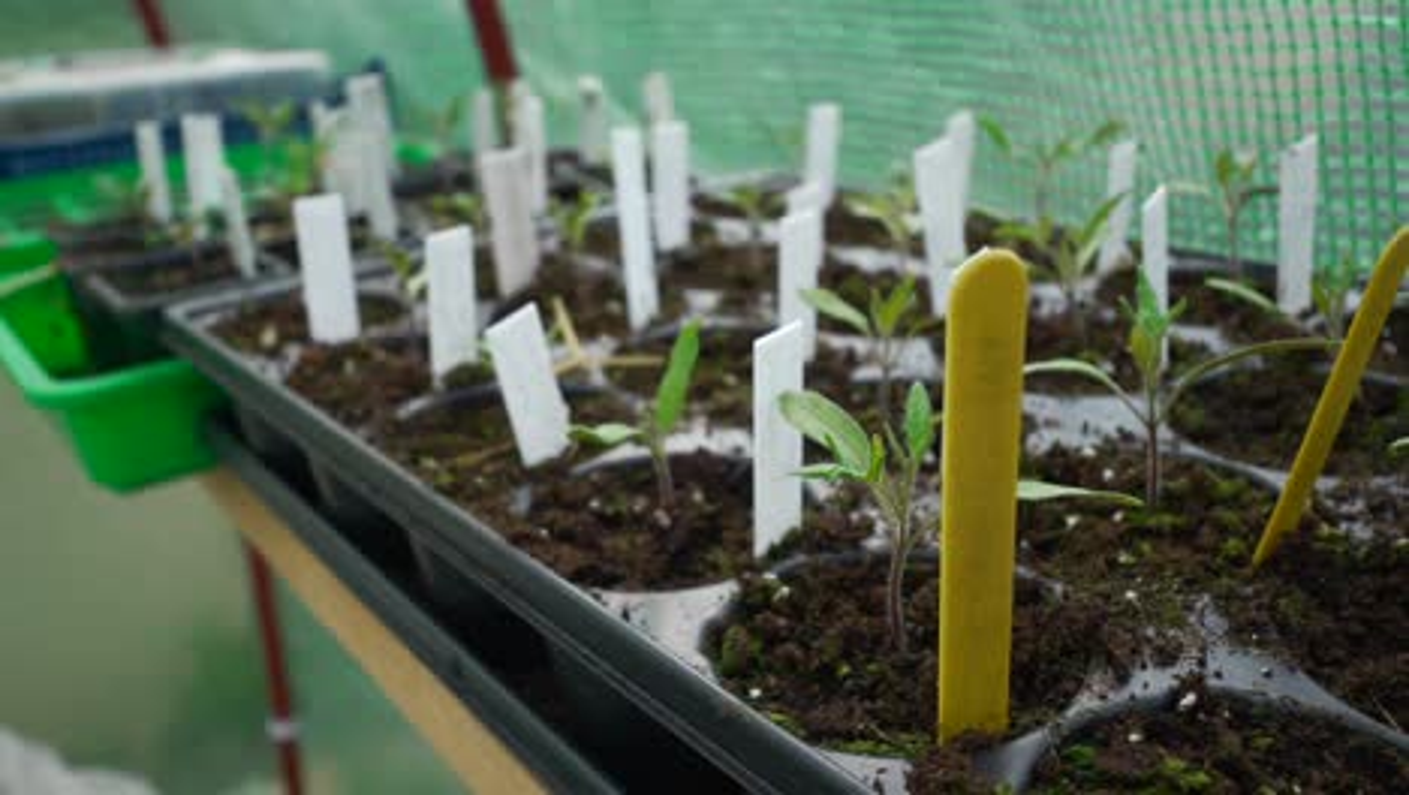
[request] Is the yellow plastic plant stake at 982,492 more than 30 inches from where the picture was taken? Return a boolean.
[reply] false
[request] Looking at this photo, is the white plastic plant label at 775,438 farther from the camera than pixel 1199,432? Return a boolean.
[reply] false
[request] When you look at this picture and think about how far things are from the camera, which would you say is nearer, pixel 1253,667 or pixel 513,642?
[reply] pixel 1253,667
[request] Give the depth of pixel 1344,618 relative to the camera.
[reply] 17.0 inches
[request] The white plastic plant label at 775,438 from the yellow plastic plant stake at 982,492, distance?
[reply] 4.0 inches
